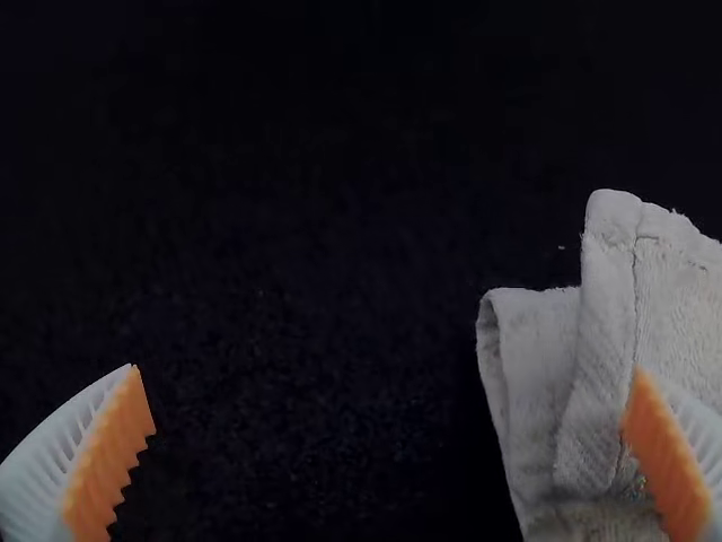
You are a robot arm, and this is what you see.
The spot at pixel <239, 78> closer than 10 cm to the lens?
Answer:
No.
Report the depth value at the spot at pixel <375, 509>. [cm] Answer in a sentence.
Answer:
From the viewpoint of this photo, the spot at pixel <375, 509> is 17.3 cm away.
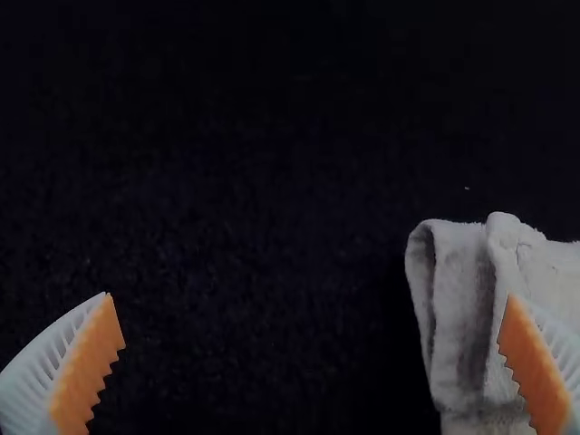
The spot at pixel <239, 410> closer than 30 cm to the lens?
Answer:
Yes.
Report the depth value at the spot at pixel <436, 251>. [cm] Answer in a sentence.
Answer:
From the viewpoint of this photo, the spot at pixel <436, 251> is 18.5 cm away.
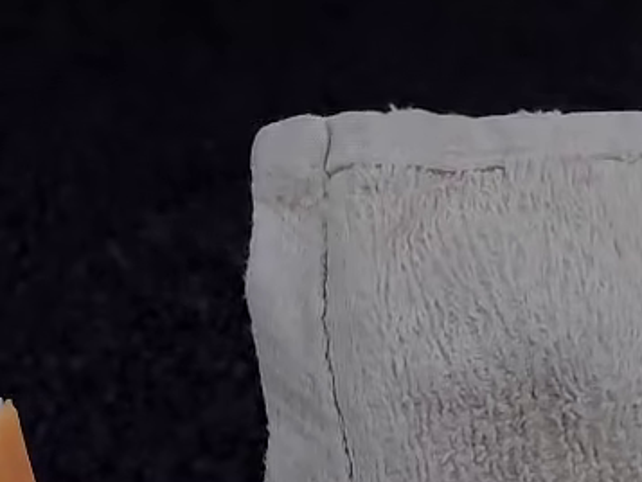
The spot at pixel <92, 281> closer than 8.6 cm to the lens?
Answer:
No.
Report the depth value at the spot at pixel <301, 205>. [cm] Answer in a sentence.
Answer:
From the viewpoint of this photo, the spot at pixel <301, 205> is 15.8 cm away.
